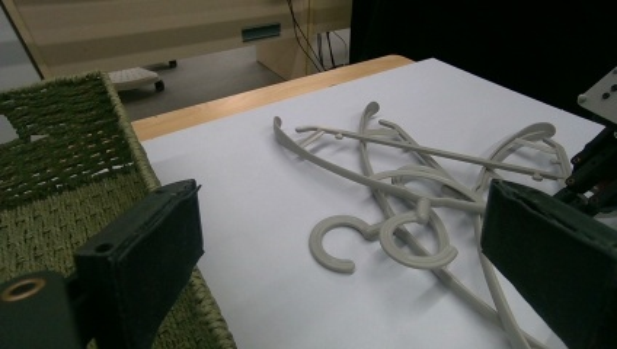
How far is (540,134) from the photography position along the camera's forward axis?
0.437 m

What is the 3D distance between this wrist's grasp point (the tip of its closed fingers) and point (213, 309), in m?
0.070

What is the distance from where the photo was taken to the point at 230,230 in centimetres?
30.9

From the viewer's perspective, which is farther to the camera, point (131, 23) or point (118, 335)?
point (131, 23)

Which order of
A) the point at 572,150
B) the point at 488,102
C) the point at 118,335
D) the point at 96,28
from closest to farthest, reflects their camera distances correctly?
the point at 118,335
the point at 572,150
the point at 488,102
the point at 96,28

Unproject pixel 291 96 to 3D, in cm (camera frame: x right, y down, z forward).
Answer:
(-3.1, -13.8, 56.1)

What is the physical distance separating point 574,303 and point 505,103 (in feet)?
1.863

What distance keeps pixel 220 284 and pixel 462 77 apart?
589 mm

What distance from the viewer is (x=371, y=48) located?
1437 mm

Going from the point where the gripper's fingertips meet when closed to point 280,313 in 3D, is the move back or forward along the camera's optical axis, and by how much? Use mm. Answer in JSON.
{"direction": "forward", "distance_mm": 135}

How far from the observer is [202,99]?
1755 mm

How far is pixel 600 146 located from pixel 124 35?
1461mm

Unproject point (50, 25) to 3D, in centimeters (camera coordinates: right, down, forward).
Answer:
(-89.3, -51.5, 108.1)

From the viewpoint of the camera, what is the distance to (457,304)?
259 mm

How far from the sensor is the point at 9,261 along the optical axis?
0.877 feet

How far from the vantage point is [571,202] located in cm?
29.5

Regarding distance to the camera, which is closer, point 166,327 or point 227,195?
point 166,327

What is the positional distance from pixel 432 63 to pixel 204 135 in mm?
509

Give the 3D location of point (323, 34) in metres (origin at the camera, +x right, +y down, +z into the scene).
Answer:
(0.089, -0.861, 1.929)

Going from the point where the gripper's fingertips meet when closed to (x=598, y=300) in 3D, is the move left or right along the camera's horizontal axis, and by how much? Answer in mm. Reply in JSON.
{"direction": "right", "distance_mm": 47}

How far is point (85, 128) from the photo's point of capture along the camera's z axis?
317 mm

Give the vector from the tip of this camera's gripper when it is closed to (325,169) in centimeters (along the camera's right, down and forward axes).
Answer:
(1.0, -1.4, 27.2)

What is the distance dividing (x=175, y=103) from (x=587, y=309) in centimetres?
186.6

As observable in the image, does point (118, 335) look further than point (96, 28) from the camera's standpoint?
No

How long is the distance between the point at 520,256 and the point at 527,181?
1.225ft

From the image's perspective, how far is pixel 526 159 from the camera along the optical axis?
421 millimetres

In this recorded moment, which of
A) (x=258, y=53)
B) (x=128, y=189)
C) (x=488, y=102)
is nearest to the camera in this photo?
(x=128, y=189)
